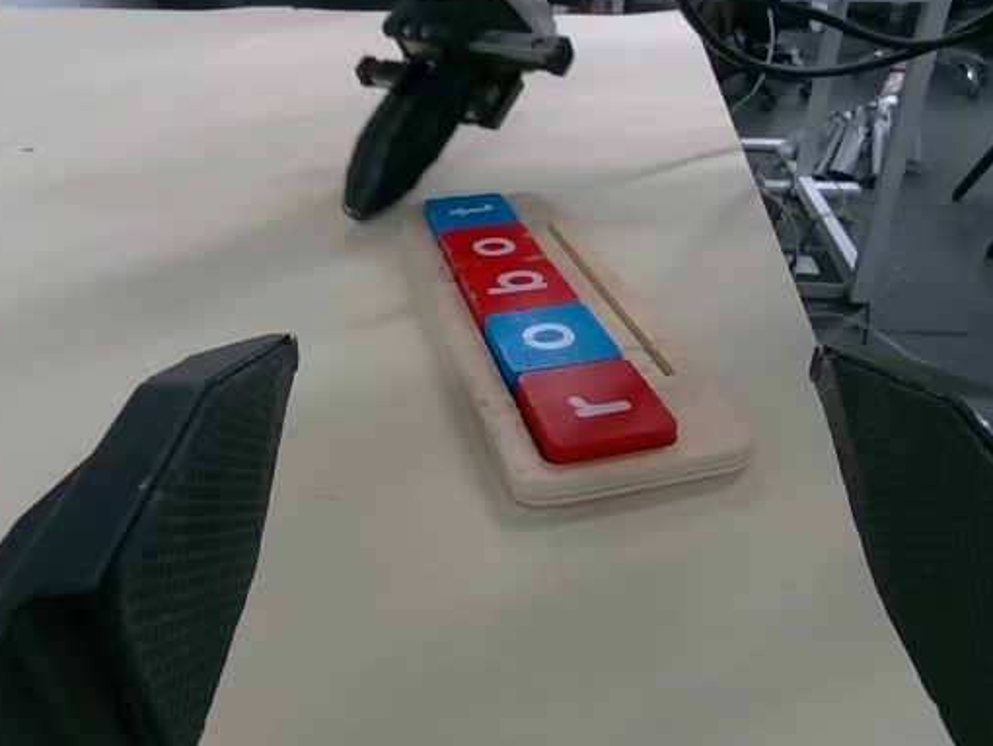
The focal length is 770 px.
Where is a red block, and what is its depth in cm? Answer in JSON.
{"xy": [585, 411], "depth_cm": 18.5}
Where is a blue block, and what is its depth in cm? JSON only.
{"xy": [546, 337], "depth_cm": 21.7}
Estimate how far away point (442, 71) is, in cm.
32.4
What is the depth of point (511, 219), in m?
0.293
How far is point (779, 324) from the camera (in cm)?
24.9
